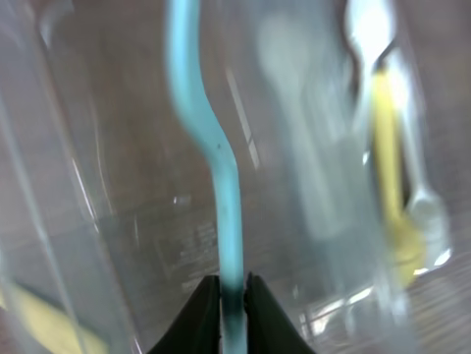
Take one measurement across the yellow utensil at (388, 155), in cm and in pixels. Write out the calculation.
Real size ≈ 16.5 cm
Edges: (373, 79), (413, 278)
Size in the image = √((413 − 373)² + (278 − 79)²) = 203 px
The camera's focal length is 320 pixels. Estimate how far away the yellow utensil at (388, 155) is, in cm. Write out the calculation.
Distance = focal length × real size / size in the image = 320 × 16.5 / 203 = 26.0 cm
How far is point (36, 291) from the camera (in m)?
0.206
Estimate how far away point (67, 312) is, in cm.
20.9
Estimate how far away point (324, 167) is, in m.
0.244
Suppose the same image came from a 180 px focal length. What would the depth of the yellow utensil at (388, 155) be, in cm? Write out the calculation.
Distance = focal length × real size / size in the image = 180 × 16.5 / 203 = 14.6 cm
